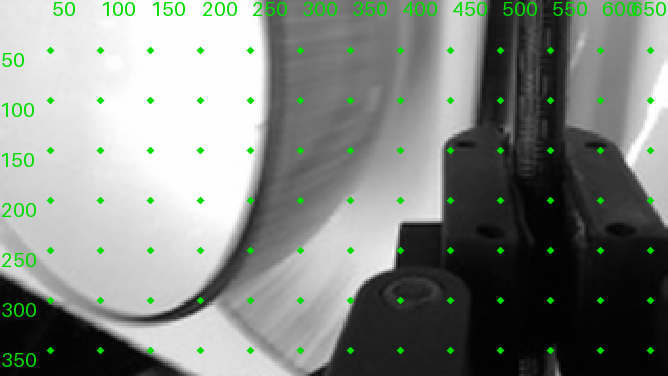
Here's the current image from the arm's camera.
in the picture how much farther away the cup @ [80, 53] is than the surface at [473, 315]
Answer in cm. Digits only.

11

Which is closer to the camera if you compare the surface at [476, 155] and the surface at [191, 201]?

surface at [476, 155]

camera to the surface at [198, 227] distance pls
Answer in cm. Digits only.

17

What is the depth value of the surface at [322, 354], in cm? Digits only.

19

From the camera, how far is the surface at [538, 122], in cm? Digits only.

9

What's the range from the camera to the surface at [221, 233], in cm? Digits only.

17

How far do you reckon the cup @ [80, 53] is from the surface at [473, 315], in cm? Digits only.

14

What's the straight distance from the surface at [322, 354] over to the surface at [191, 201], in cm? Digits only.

5

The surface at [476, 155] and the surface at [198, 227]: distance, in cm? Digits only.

9

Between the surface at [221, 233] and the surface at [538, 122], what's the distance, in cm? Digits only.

9

